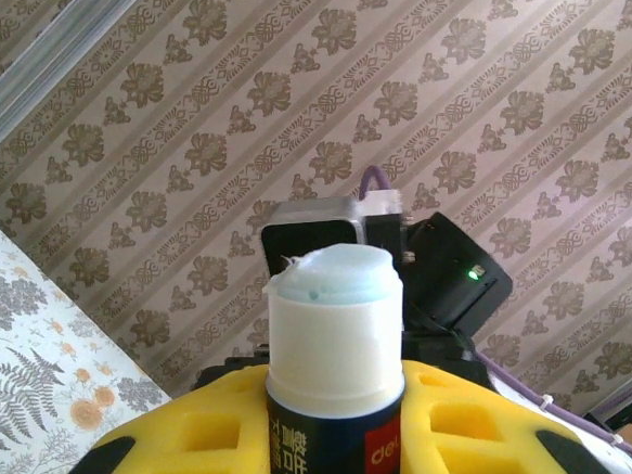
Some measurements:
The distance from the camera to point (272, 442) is 76 millimetres.
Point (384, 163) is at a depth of 657 millimetres.
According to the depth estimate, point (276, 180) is 665 millimetres from the camera.
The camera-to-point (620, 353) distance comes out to 695 millimetres.
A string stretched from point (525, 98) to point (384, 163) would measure 237 millimetres.
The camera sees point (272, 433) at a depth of 75 millimetres.
